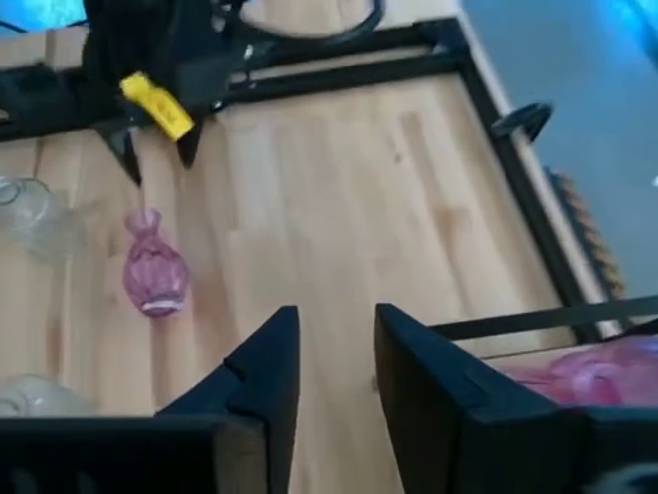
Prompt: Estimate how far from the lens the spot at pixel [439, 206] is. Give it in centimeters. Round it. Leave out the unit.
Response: 50

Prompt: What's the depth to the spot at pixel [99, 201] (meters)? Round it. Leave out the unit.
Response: 0.48

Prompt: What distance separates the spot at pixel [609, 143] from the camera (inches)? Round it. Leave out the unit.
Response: 64

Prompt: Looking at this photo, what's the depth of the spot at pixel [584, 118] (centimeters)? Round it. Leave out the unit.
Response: 168

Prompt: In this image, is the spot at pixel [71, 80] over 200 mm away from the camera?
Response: yes

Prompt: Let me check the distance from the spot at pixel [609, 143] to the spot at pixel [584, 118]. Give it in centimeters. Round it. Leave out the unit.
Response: 12

